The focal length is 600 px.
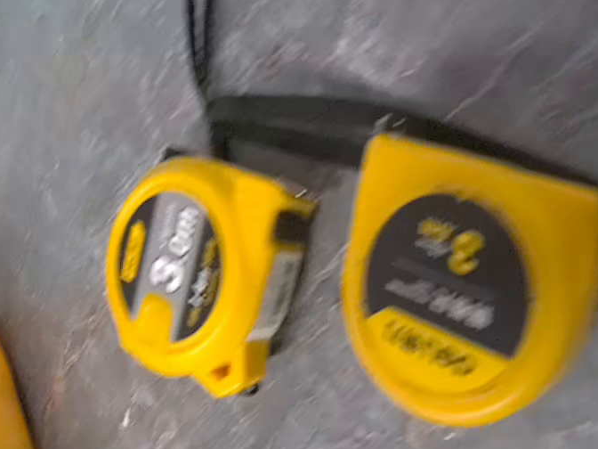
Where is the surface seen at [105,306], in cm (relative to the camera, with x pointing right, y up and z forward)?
(-8.1, -3.4, 26.0)

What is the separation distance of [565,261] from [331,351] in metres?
0.086

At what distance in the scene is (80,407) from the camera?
277 mm

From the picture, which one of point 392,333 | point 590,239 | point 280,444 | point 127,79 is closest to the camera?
point 590,239

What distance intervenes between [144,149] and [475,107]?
0.136 metres

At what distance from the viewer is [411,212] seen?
0.131 metres

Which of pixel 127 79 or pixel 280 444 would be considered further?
pixel 127 79

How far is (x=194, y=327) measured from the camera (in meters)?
0.171

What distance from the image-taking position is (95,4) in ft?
0.841

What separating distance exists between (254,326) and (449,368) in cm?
6.4

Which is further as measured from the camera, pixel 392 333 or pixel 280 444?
pixel 280 444

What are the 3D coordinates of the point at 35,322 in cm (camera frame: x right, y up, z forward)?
(-12.6, -4.6, 30.1)

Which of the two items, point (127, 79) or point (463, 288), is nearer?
point (463, 288)

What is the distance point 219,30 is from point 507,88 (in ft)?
0.343

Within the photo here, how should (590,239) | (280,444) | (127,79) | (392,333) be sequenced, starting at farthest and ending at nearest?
(127,79) > (280,444) > (392,333) > (590,239)

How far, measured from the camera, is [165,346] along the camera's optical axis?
0.176m

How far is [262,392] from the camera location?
20.0cm

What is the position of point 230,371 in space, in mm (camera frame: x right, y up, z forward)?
(-19, -40, 172)

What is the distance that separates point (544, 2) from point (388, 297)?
0.072 meters

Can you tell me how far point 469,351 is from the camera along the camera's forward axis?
12.1 cm

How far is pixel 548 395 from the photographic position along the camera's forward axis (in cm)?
13.6

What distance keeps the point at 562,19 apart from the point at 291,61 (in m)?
0.082

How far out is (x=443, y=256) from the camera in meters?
0.125
